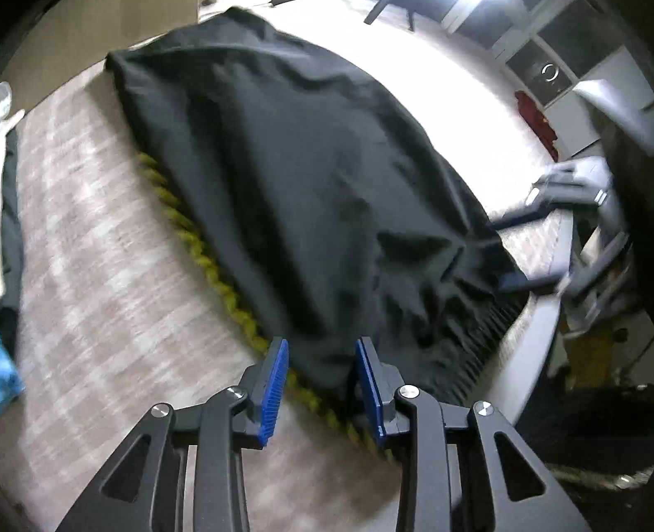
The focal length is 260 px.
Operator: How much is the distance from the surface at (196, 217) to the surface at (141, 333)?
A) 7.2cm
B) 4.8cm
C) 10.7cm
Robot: A
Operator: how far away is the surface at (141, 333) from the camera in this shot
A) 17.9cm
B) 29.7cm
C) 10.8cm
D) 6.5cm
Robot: C
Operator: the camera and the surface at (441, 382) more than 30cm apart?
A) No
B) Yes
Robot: A
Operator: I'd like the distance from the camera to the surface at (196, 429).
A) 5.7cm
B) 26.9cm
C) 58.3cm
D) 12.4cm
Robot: A
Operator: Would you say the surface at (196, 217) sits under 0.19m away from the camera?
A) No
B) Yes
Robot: B
